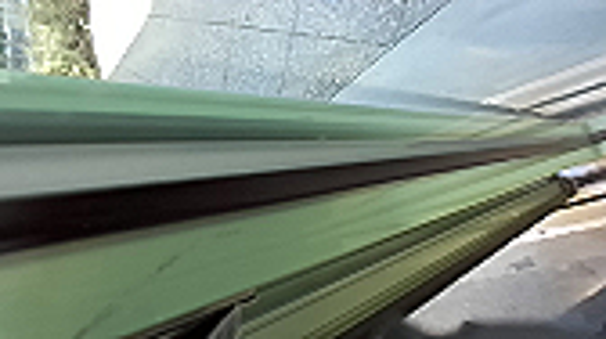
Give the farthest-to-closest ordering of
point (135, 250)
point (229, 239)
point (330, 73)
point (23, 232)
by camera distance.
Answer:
point (330, 73) → point (229, 239) → point (135, 250) → point (23, 232)

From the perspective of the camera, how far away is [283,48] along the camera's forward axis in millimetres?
1308

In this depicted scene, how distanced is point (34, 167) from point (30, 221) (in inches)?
0.96

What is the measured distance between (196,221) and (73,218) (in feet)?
0.157

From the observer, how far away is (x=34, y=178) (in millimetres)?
123

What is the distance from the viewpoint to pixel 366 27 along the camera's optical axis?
111.6cm

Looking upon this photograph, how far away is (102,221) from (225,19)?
4.722 feet

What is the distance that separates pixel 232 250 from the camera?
0.164 metres

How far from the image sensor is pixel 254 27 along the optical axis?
1.332 meters

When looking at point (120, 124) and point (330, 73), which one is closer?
point (120, 124)

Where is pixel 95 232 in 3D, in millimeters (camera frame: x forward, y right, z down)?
(127, -80, 25)

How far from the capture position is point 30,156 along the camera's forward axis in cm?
13.0

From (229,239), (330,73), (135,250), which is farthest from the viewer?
(330,73)

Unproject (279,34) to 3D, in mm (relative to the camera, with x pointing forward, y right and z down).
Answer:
(1291, -89, -539)

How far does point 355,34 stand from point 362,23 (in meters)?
0.043

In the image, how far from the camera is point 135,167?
0.149m

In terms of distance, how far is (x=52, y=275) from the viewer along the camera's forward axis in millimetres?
117

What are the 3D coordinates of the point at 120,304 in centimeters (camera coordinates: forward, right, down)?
(13.2, -7.3, 5.5)

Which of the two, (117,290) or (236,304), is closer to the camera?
(117,290)

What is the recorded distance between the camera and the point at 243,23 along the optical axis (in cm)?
135.1

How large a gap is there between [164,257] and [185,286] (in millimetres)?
17

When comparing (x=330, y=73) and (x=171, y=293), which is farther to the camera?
(x=330, y=73)

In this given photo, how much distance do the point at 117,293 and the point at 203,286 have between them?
36mm
